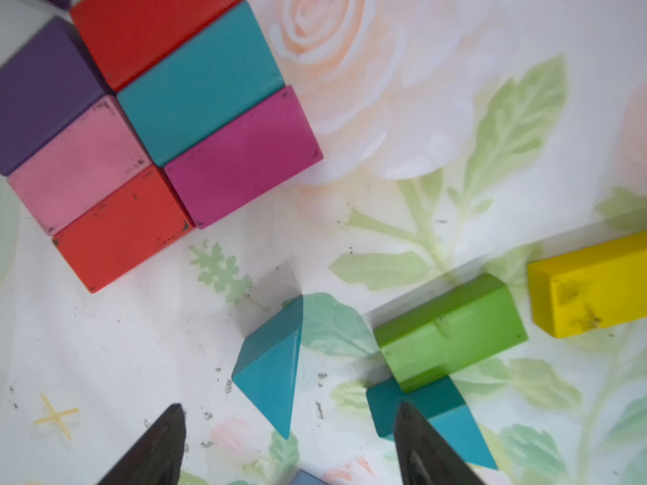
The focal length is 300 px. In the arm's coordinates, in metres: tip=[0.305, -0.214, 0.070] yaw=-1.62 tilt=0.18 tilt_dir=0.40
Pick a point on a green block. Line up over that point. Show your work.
Green block: at (451, 332)
Spot straight below the gripper: (299, 359)
Gap right in the picture ≈ 0.068 m
Gap up in the picture ≈ 0.005 m
Picture right, in the arm's axes = (cos(yaw), sin(yaw)) = (cos(-1.62), sin(-1.62)) = (-0.049, -0.999)
Picture up, in the arm's axes = (-sin(yaw), cos(yaw)) = (0.999, -0.049)
Move = gap right · picture right + gap up · picture up = 0.068 · (-0.049, -0.999) + 0.005 · (0.999, -0.049) = (0.002, -0.068) m
Goal = tip + move = (0.305, -0.214) + (0.002, -0.068) = (0.307, -0.282) m
Length of the move = √(0.002² + (-0.068)²) = 0.068 m
Already lined up (within 0.02 m)? 0.068 ≥ 0.02, so no
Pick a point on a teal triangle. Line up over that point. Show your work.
Teal triangle: at (273, 368)
Spot straight below the gripper: (299, 359)
Gap right in the picture ≈ -0.011 m
Gap up in the picture ≈ -0.005 m
Picture right, in the arm's axes = (cos(yaw), sin(yaw)) = (cos(-1.62), sin(-1.62)) = (-0.049, -0.999)
Picture up, in the arm's axes = (-sin(yaw), cos(yaw)) = (0.999, -0.049)
Move = gap right · picture right + gap up · picture up = -0.011 · (-0.049, -0.999) + (-0.005) · (0.999, -0.049) = (-0.004, 0.011) m
Goal = tip + move = (0.305, -0.214) + (-0.004, 0.011) = (0.301, -0.203) m
Length of the move = √((-0.004)² + 0.011²) = 0.012 m
Already lined up (within 0.02 m)? 0.012 < 0.02, so yes
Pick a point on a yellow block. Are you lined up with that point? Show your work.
Yellow block: at (625, 278)
Spot straight below the gripper: (299, 359)
Gap right in the picture ≈ 0.133 m
Gap up in the picture ≈ 0.032 m
Picture right, in the arm's axes = (cos(yaw), sin(yaw)) = (cos(-1.62), sin(-1.62)) = (-0.049, -0.999)
Picture up, in the arm's axes = (-sin(yaw), cos(yaw)) = (0.999, -0.049)
Move = gap right · picture right + gap up · picture up = 0.133 · (-0.049, -0.999) + 0.032 · (0.999, -0.049) = (0.025, -0.134) m
Goal = tip + move = (0.305, -0.214) + (0.025, -0.134) = (0.330, -0.348) m
Length of the move = √(0.025² + (-0.134)²) = 0.136 m
Lined up (within 0.02 m)? 0.136 ≥ 0.02, so no
